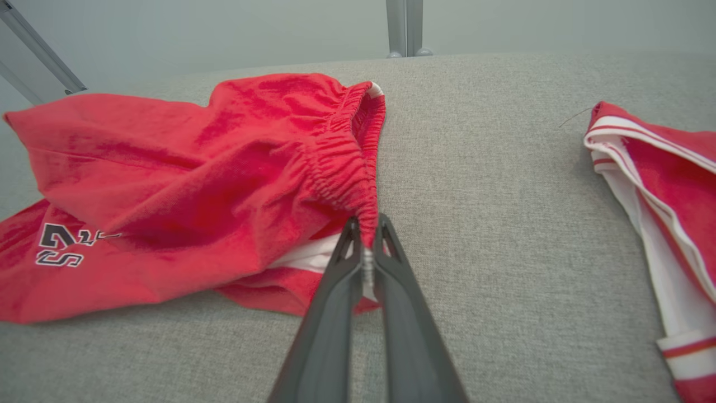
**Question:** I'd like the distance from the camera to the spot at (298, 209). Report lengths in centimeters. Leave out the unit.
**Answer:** 13

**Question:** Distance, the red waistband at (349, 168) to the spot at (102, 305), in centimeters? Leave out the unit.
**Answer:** 16

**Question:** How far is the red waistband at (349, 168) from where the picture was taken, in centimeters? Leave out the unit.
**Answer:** 12

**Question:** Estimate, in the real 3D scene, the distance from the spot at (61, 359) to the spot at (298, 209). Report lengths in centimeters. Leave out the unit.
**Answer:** 18

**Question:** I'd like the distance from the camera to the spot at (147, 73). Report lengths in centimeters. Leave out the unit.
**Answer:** 76

